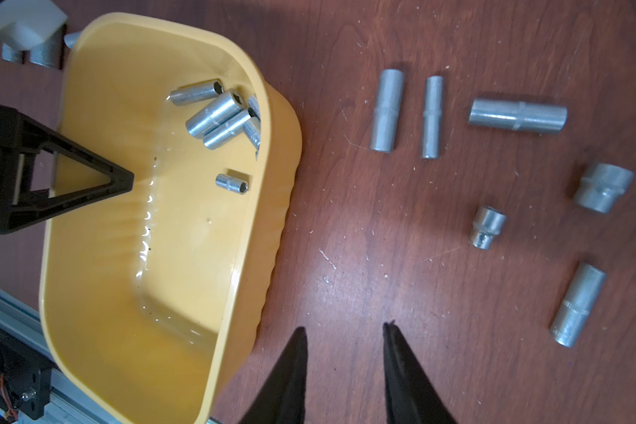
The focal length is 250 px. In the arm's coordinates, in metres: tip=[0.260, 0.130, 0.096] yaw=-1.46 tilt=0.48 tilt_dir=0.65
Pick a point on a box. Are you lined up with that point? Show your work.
Box: at (117, 269)
Going straight down, the gripper lands at: (385, 268)
Offset right in the picture ≈ -0.235 m
Offset up in the picture ≈ -0.016 m
Picture right, in the arm's axes = (cos(yaw), sin(yaw)) = (cos(-1.46), sin(-1.46)) = (0.111, -0.994)
Picture up, in the arm's axes = (-sin(yaw), cos(yaw)) = (0.994, 0.111)
Move = offset right · picture right + offset up · picture up = -0.235 · (0.111, -0.994) + (-0.016) · (0.994, 0.111) = (-0.042, 0.232) m
Goal = tip + move = (0.260, 0.130) + (-0.042, 0.232) = (0.218, 0.362) m
Length of the move = √((-0.042)² + 0.232²) = 0.236 m
Lined up (within 0.02 m)? 0.236 ≥ 0.02, so no
